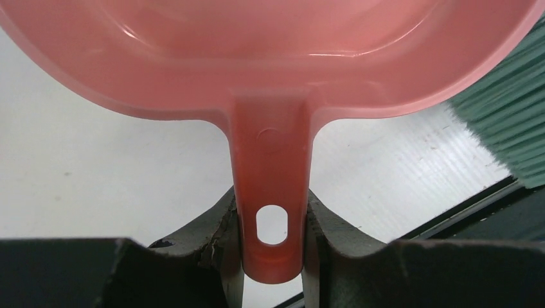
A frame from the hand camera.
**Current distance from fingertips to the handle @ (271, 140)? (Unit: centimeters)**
Distance from the claw tips to the handle @ (271, 140) is estimated at 6.1 cm.

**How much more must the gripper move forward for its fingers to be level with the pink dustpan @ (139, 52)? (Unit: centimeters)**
In the pointing direction, the distance still to close between the jaws and the pink dustpan @ (139, 52) is 1.6 cm.

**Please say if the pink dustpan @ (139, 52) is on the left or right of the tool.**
To bring the tool in line with the pink dustpan @ (139, 52), nudge it left.

